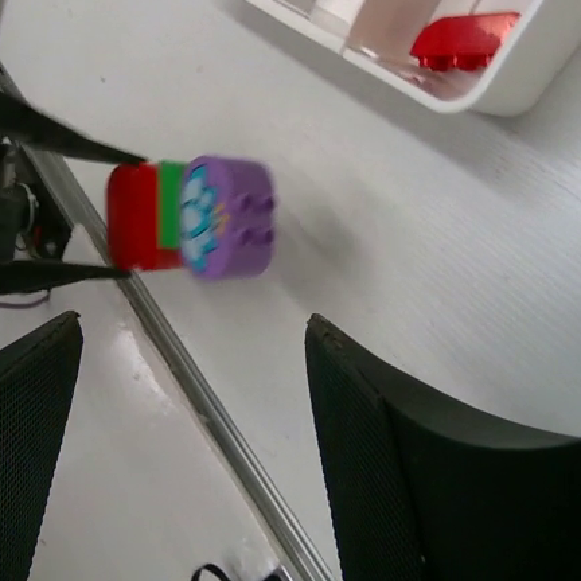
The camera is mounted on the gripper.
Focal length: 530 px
> how far is the green lego seen at <170, 171> off the gripper centerline, left or right?
1.9 centimeters left
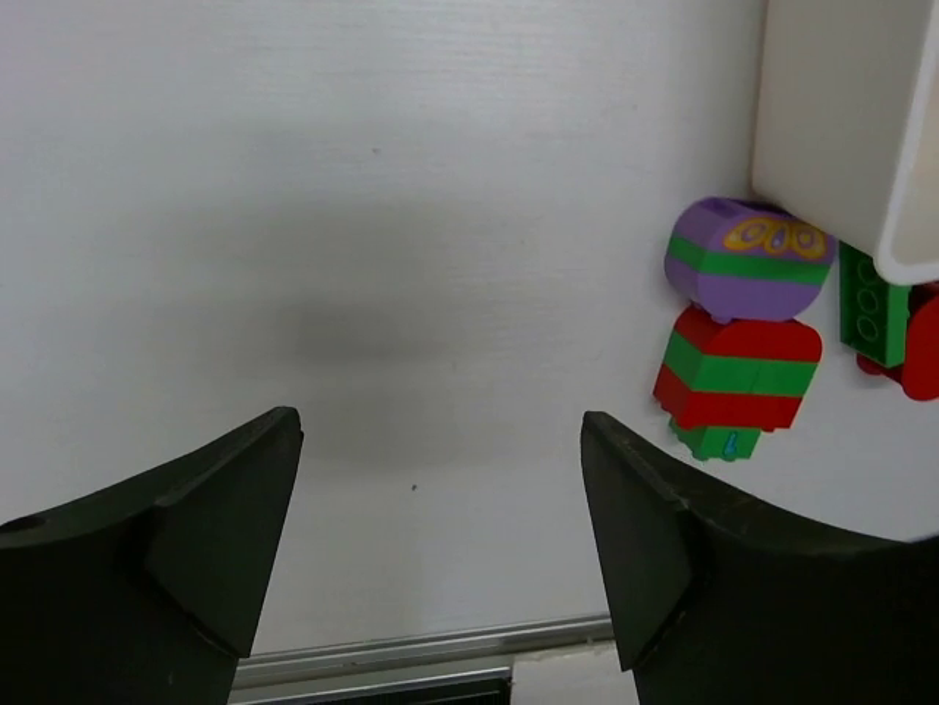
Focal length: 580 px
> how far is the green lego seen at <875, 307> off the gripper centerline, left or right?
21.0 centimeters right
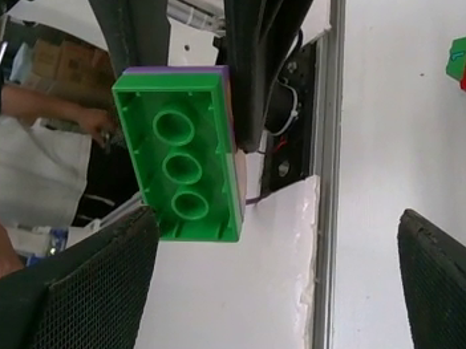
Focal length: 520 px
> how far is the green brick seen at <173, 109> off the gripper centerline, left or right?
3.2 centimeters left
